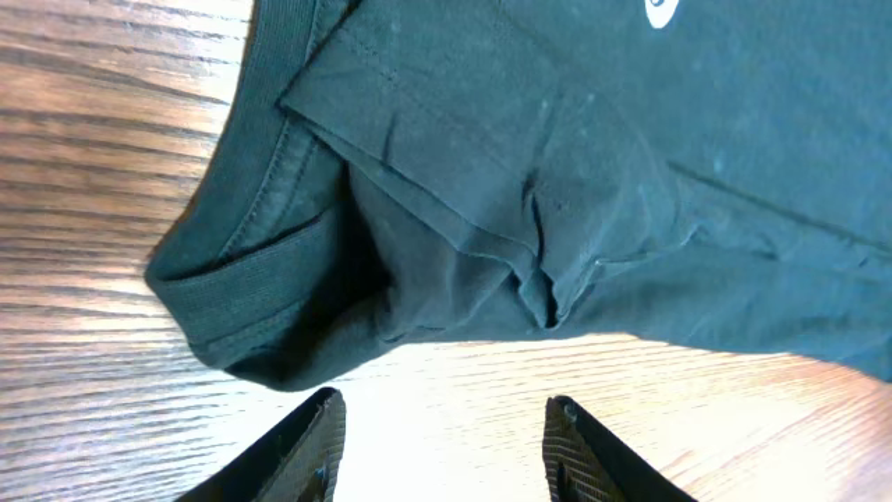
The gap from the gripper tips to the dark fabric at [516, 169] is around 9.8 centimeters.
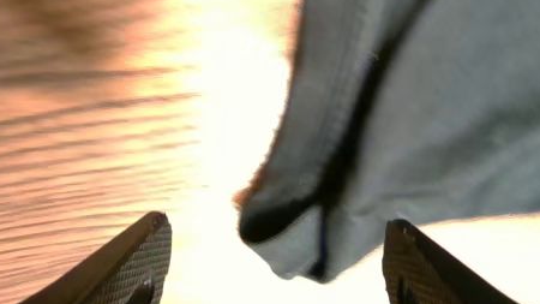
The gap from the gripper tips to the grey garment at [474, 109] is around 10.0 centimeters.
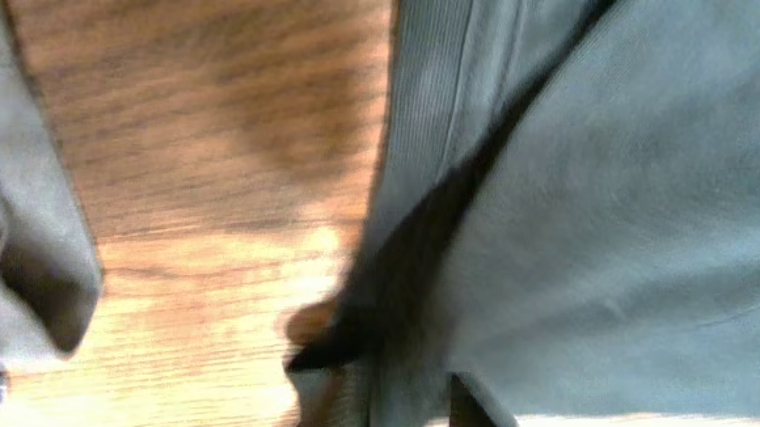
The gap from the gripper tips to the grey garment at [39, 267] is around 9.1 centimeters.
